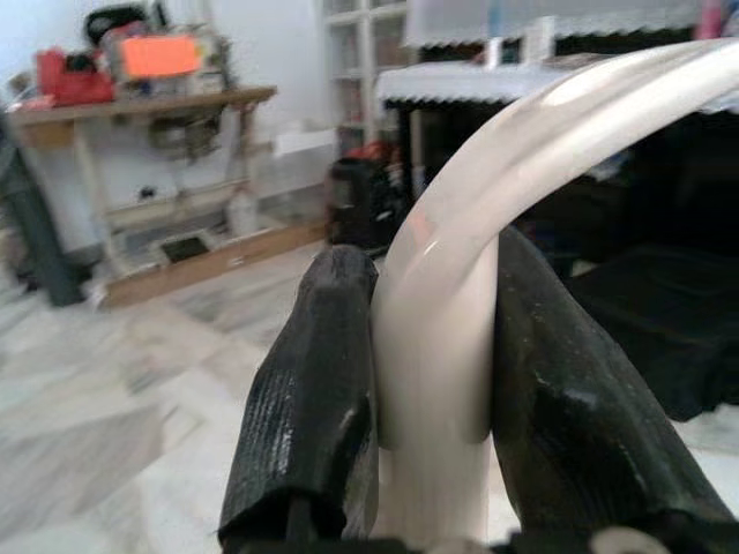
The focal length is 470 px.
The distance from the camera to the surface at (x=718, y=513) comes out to 7.1 cm.
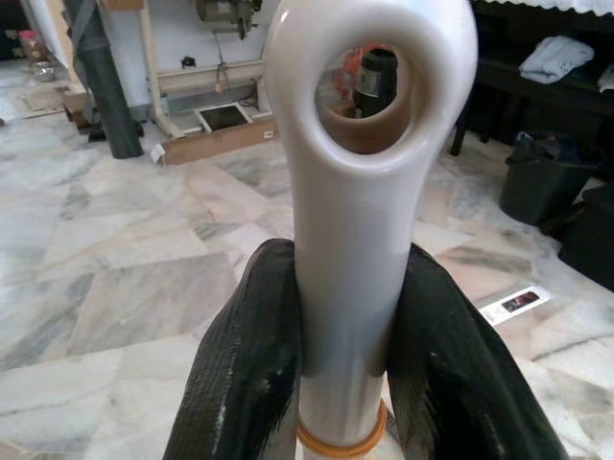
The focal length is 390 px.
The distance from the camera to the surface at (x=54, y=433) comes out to 79.3 cm.
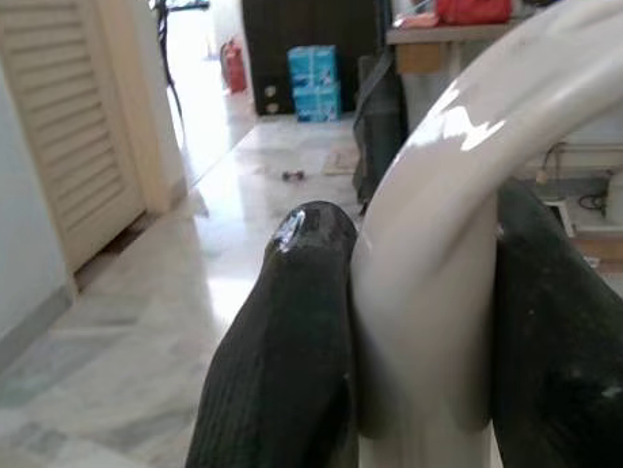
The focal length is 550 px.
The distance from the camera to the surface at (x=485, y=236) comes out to 6.3 cm.
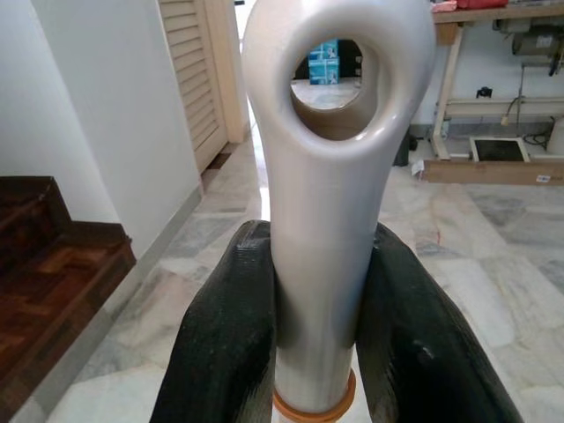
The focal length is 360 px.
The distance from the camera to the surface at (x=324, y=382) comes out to 8.9 cm.
